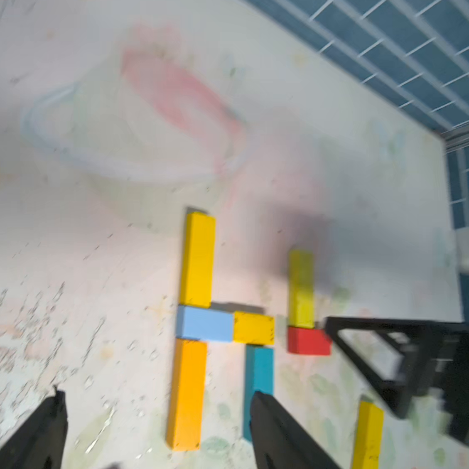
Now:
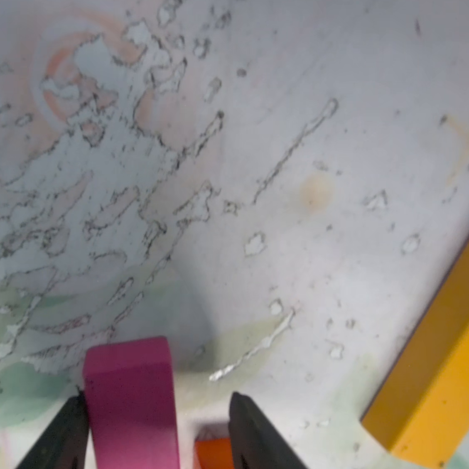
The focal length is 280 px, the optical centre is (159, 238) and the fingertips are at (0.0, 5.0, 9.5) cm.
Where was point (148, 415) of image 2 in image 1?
out of view
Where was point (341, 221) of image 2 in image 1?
[122, 358]
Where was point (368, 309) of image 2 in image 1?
[147, 388]
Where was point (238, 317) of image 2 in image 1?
[90, 417]
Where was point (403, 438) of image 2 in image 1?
[175, 440]
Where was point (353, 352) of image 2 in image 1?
[148, 409]
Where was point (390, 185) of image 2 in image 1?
[136, 337]
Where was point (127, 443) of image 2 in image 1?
out of view
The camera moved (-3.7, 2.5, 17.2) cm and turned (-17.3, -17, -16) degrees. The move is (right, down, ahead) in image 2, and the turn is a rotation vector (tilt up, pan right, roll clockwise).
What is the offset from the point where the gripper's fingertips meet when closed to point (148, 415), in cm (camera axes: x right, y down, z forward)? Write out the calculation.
In image 1: out of view, so can't triangulate
Estimated depth ≈ 9.0 cm
Right of the camera ≈ -0.3 cm
Down from the camera ≈ 5.3 cm
Offset = (right, down, depth) − fingertips = (-0.3, 5.3, 9.0) − (0.0, 5.0, 9.5) = (-0.3, 0.3, -0.5) cm
Would closing now pinch that exact spot? yes
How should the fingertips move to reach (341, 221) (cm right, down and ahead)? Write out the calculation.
In image 1: (122, 358)
Lens distortion: small
Corrected for the turn = (122, 358) rotated by (17.3, 17, 16) degrees = (187, 265)
Shift in x = 187 − 341 = -154 px
Pixels from centre = 187 − 159 = 28 px
Depth = (focal length × move right − pixels from centre × move ahead) ÷ shift = (280 × (-3.7) − 28 × 17.2) ÷ (-154) = (-1036 − 481.6) ÷ (-154) = -1517.6 ÷ (-154) = 9.9 cm
Right of the camera = (x − centre x) × depth ÷ focal length = (341 − 159) × 9.9 ÷ 280 = 6.4 cm
Down from the camera = (y − centre y) × depth ÷ focal length = (221 − 238) × 9.9 ÷ 280 = -0.6 cm
Offset = (right, down, depth) − fingertips = (6.4, -0.6, 9.9) − (0.0, 5.0, 9.5) = (6.4, -5.6, 0.4) cm
Would closing now pinch that exact spot? no
